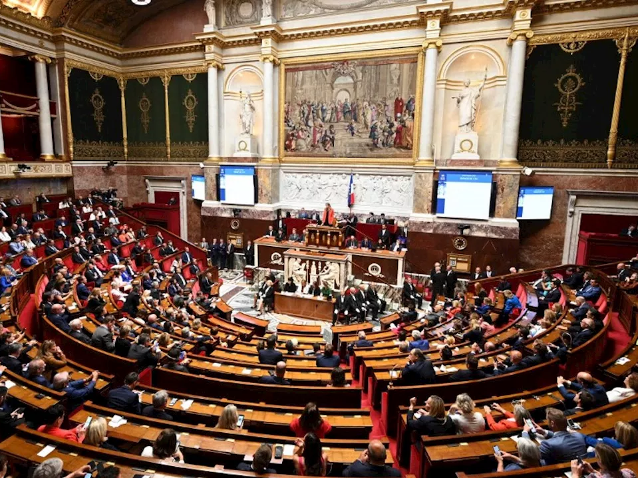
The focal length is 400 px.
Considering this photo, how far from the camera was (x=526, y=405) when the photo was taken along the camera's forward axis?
5.17 meters

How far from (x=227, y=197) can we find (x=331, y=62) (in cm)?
789

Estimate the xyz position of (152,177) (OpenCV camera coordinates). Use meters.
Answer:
(-8.94, -3.32, 21.49)

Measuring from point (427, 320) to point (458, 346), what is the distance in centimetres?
241

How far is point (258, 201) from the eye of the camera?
18.9 metres

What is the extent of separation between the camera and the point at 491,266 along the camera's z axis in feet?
50.9

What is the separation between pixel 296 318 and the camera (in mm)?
13356

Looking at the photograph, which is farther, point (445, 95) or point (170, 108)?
point (170, 108)

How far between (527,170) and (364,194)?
660cm

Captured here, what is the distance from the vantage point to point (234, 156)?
19422 mm

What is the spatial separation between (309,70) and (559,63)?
32.9 feet

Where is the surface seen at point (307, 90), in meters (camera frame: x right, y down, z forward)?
(-0.51, -6.82, 18.28)

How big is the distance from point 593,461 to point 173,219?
20652mm

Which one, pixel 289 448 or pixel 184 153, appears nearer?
pixel 289 448

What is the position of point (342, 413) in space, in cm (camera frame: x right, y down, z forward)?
(33, 237, 537)

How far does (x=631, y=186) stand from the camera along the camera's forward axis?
45.7 feet

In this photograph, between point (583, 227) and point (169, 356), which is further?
point (583, 227)

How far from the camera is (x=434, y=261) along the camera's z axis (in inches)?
640

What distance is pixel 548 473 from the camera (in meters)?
3.60

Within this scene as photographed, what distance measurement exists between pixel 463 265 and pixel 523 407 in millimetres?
11713

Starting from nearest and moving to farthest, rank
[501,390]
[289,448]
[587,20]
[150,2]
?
1. [289,448]
2. [501,390]
3. [587,20]
4. [150,2]

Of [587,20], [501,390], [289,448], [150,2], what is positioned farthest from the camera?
[150,2]

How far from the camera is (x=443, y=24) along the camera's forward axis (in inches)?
622
